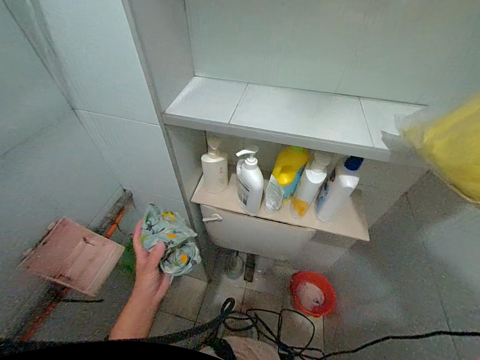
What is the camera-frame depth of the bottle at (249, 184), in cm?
62.6
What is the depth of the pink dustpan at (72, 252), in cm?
54.5
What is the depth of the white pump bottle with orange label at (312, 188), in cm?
63.6
